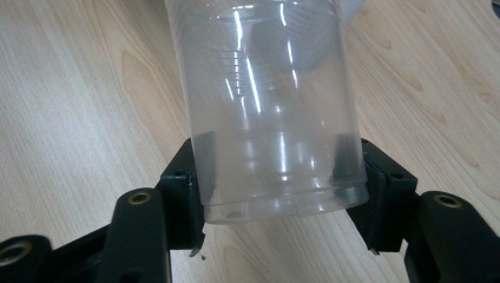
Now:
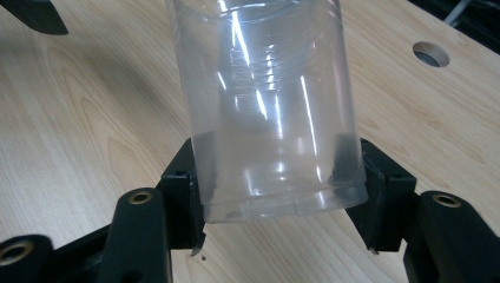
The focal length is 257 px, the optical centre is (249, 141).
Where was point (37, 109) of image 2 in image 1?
out of view
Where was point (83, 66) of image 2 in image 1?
out of view
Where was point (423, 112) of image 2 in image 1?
[478, 81]
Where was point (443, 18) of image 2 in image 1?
out of view
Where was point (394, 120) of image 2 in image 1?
[442, 85]
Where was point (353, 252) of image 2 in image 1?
hidden
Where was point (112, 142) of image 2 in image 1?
[128, 56]
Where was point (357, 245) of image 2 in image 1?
hidden
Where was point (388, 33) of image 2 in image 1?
out of view
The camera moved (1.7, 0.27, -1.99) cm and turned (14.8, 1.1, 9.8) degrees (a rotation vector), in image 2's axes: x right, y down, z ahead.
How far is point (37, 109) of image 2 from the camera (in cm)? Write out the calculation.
Same point in image 1: out of view, so can't triangulate
Depth by eye ≈ 24.3 cm
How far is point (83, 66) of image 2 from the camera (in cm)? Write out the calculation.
Same point in image 1: out of view, so can't triangulate
Depth by eye ≈ 27.4 cm
